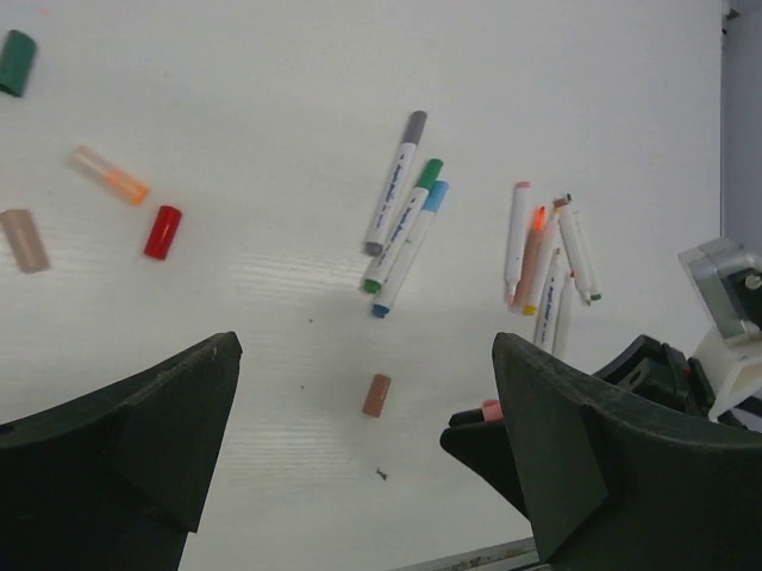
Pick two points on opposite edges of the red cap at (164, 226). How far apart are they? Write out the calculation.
Real span ≈ 3.2 cm
Endpoints: (153, 258), (172, 207)
Apparent span = √((172 - 153)² + (258 - 207)²) = 54 px
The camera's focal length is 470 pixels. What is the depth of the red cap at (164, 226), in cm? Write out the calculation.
Depth = focal length · real span / apparent span = 470 · 3.2 / 54 = 27.9 cm
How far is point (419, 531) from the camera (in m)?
0.357
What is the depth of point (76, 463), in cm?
7.2
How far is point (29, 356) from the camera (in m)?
0.236
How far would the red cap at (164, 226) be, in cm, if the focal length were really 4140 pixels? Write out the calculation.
Depth = focal length · real span / apparent span = 4140 · 3.2 / 54 = 245.3 cm
